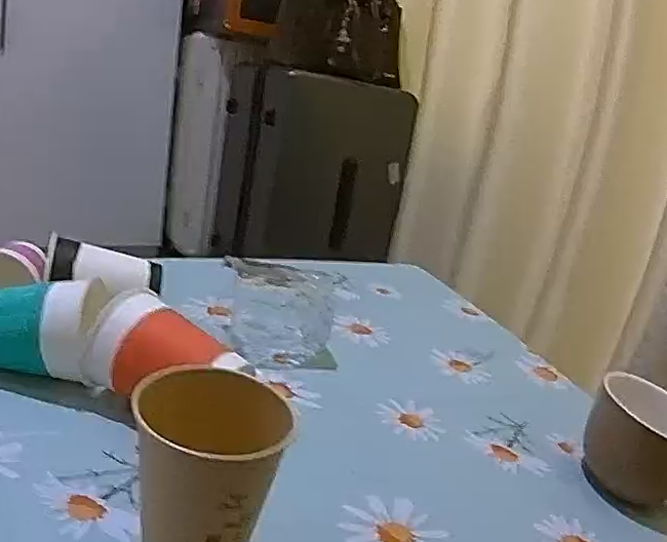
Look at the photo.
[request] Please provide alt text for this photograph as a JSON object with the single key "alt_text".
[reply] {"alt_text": "Several cups, some upright and some lying on their sides, on a table with a floral covering beside a pale curtain."}
[request] What is the true 3D distance from point (644, 88) to the brown paper cup at (212, 475) in centimeters? Answer in JSON.
[reply] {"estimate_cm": 105.5}
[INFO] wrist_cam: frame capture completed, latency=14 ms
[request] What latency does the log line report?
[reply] 14 ms
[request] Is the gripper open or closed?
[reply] Cannot be determined; no gripper is visible.
[request] the depth at the brown paper cup at (212, 475) in centimeters? Answer in JSON.
[reply] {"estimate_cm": 23.4}
[request] Tell me the distance from the viewpoint to point (61, 166). [centimeters] Answer in JSON.
[reply] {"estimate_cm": 159.8}
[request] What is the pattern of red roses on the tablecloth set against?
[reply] The tablecloth is patterned with white daisies rather than red roses, on a light blue background.
